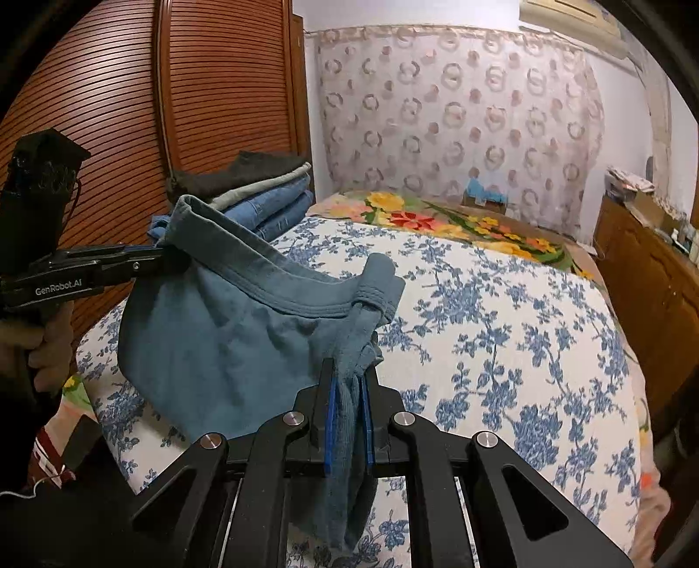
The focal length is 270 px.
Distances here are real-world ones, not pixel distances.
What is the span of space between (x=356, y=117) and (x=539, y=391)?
84.35 inches

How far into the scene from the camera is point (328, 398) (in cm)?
8.8

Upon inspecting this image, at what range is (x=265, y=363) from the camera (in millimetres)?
150

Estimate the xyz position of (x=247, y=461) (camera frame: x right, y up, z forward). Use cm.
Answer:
(-2.8, -4.4, 6.1)

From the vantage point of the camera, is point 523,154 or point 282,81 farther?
point 523,154

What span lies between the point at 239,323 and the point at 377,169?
208.5cm

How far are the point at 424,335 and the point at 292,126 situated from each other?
4.078ft

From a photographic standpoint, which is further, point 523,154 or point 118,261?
point 523,154

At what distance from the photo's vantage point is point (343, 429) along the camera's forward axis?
0.094 meters

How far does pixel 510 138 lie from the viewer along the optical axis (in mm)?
1366

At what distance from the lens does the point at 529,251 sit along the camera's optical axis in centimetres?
93.4

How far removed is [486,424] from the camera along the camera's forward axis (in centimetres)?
17.8

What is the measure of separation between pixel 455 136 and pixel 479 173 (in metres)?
0.313

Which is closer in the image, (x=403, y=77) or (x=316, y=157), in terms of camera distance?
(x=403, y=77)

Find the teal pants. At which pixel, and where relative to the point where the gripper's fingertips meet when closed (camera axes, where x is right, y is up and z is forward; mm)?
(227,332), offset (-76, 16, 27)

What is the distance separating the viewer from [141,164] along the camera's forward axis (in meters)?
0.569

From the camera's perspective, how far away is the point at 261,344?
154 mm

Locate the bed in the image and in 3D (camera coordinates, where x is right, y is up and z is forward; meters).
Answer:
(502, 315), at (0.178, -0.018, 0.277)

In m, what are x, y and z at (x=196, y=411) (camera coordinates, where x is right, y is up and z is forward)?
(-0.098, -0.072, 0.145)
